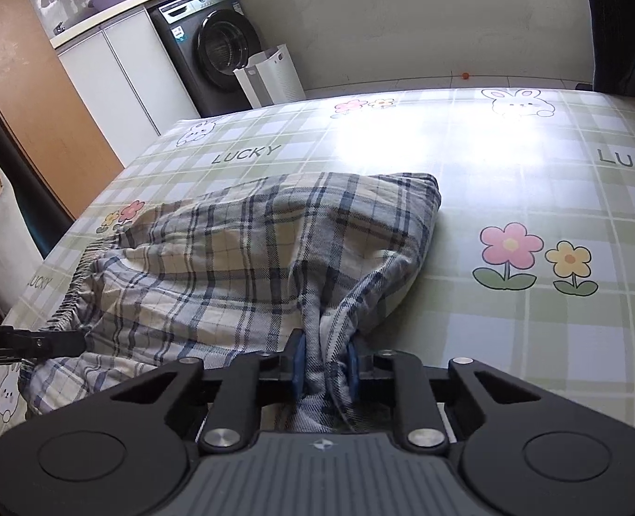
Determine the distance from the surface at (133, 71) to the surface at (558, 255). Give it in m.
Around 1.716 m.

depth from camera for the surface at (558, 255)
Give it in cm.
Around 18.3 cm.

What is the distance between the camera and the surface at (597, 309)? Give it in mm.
Around 151 mm.

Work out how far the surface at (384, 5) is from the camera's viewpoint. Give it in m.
Around 1.439 m.

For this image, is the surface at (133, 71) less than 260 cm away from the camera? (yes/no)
Yes.

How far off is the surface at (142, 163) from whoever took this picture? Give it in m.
Around 0.559 m.

